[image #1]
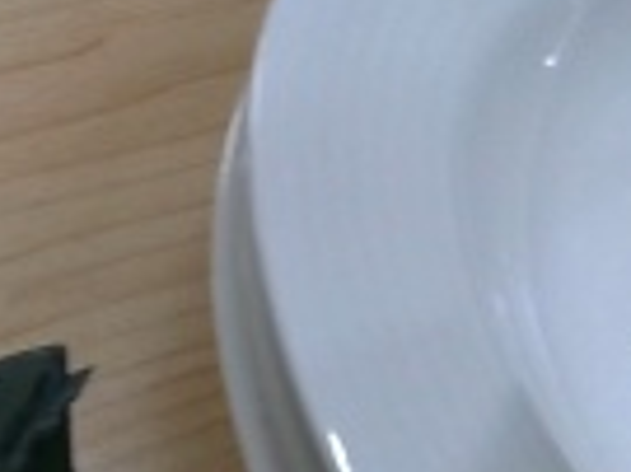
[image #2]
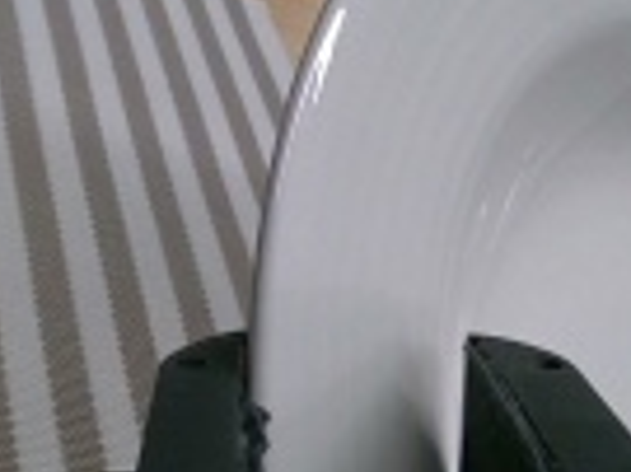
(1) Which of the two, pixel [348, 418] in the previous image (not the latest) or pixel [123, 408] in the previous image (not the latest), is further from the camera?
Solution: pixel [123, 408] in the previous image (not the latest)
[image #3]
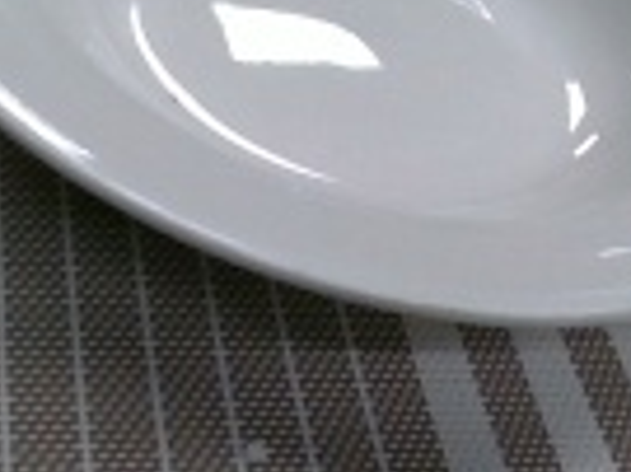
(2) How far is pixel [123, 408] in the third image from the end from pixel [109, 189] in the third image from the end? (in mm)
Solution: 44
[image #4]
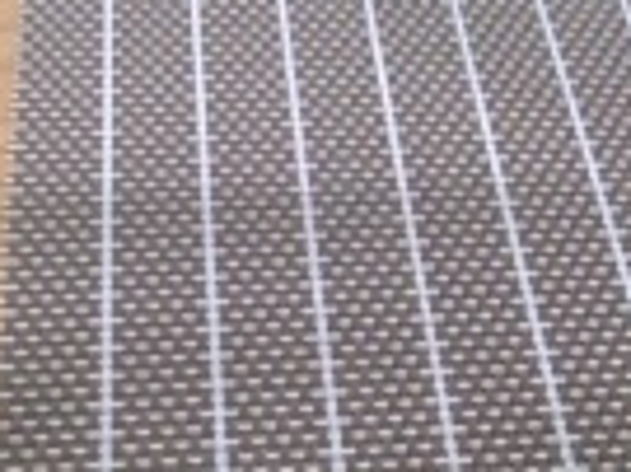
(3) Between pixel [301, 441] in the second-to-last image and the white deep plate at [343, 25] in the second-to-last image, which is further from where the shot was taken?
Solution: white deep plate at [343, 25] in the second-to-last image
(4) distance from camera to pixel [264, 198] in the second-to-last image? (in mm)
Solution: 165
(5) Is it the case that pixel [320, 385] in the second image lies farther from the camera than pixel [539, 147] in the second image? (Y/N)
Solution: N.
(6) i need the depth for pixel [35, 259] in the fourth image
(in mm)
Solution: 126
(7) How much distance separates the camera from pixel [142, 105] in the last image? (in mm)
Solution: 143
